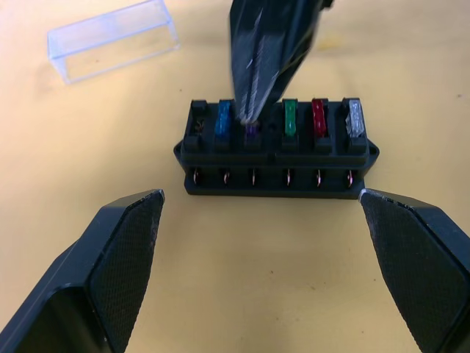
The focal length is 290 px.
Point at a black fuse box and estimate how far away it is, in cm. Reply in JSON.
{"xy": [276, 159], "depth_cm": 13.5}
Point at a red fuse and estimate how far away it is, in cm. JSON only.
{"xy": [320, 129], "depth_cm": 13.1}
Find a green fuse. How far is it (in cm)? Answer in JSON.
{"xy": [289, 103], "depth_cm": 13.7}
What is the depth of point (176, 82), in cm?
19.9
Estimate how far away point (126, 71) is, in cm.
21.2
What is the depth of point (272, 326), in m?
0.119
